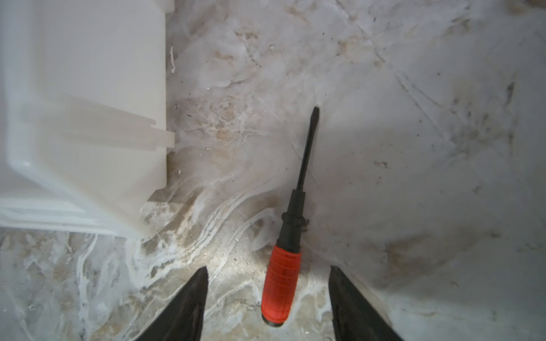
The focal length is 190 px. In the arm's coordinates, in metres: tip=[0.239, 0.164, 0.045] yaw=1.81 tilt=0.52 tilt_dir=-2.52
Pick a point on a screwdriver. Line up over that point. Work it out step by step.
Screwdriver: at (283, 269)
Going straight down, the gripper lands at: (276, 262)
Gap right in the picture ~ 0.004 m
Gap up in the picture ~ -0.003 m
Picture right, in the arm's axes = (cos(yaw), sin(yaw)) = (cos(1.81), sin(1.81)) = (-0.237, 0.972)
Picture up, in the arm's axes = (-sin(yaw), cos(yaw)) = (-0.972, -0.237)
Move = gap right * picture right + gap up * picture up = 0.004 * (-0.237, 0.972) + (-0.003) * (-0.972, -0.237) = (0.002, 0.005) m
Target = tip + move = (0.239, 0.164) + (0.002, 0.005) = (0.241, 0.169) m
Length of the move = sqrt(0.002**2 + 0.005**2) = 0.005 m
Lined up to begin with (within 0.02 m)? 0.005 < 0.02, so yes
